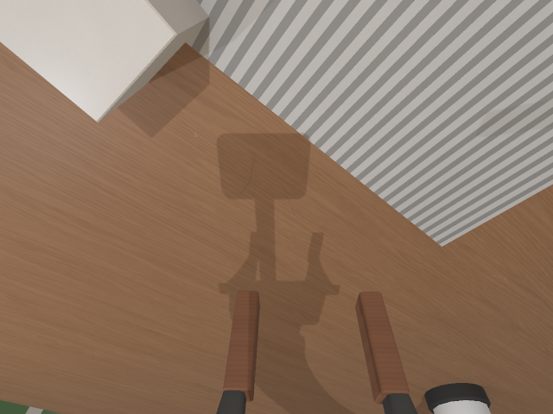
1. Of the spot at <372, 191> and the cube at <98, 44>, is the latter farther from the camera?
no
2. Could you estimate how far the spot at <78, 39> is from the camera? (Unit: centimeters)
approximately 10.9 centimeters
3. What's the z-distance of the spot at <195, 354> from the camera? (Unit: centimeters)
approximately 40.9 centimeters
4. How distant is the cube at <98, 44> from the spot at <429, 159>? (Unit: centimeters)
approximately 19.7 centimeters
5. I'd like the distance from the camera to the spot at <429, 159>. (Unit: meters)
approximately 0.198 meters
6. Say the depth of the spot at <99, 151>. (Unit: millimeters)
approximately 205 millimeters
